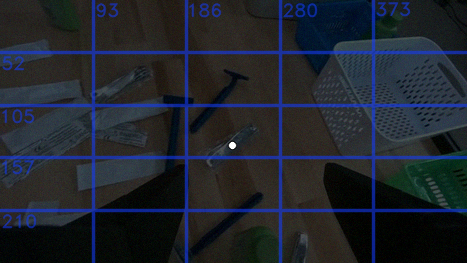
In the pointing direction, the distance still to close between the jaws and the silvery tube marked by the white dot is 181 mm.
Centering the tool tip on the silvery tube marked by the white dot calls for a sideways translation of 19 mm to the left.
